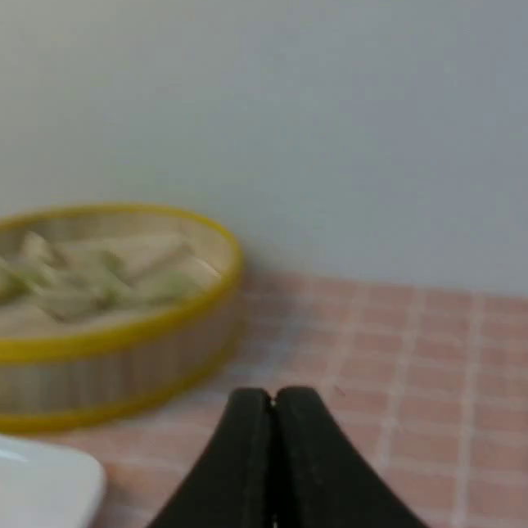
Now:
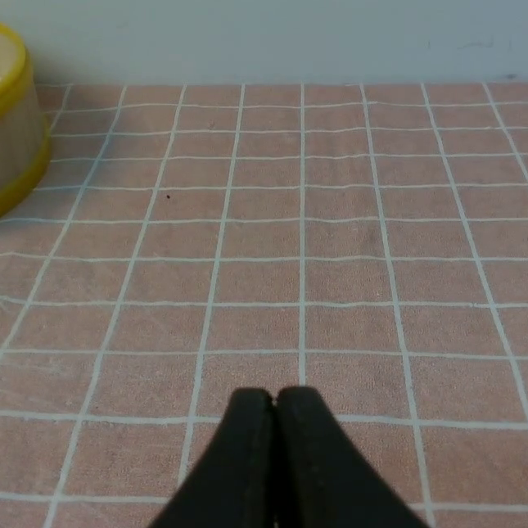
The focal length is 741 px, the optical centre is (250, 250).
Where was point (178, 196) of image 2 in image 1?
[349, 392]
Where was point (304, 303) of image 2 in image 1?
[461, 518]
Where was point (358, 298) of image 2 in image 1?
[516, 526]
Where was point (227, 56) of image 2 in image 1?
[406, 260]
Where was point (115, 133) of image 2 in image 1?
[295, 320]
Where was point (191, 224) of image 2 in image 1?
[359, 423]
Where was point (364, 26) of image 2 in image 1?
out of view
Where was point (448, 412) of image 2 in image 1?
out of view
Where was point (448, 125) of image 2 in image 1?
out of view
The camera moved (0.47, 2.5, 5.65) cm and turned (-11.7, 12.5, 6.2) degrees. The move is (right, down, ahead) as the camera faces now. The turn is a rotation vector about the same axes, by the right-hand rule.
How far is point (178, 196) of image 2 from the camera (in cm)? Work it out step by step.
Same point in image 1: (349, 392)
Lens distortion: small
Without the rotation = (349, 392) rotated by (11.7, -12.5, -6.2) degrees = (192, 236)
Disparity in y = 236 - 196 = 40 px
Pixels from centre = 236 - 250 = -14 px
Depth = (focal length * move down - pixels from centre * move ahead) / disparity = (741 * 2.5 - (-14) * 5.65) / 40 = (1852.5 - (-79.1)) / 40 = 1931.6 / 40 = 48.3 cm
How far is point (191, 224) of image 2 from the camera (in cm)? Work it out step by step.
Same point in image 1: (359, 423)
Lens distortion: small
Without the rotation = (359, 423) rotated by (11.7, -12.5, -6.2) degrees = (205, 264)
Disparity in y = 264 - 224 = 40 px
Pixels from centre = 264 - 250 = 14 px
Depth = (focal length * move down - pixels from centre * move ahead) / disparity = (741 * 2.5 - 14 * 5.65) / 40 = (1852.5 - 79.1) / 40 = 1773.4 / 40 = 44.3 cm
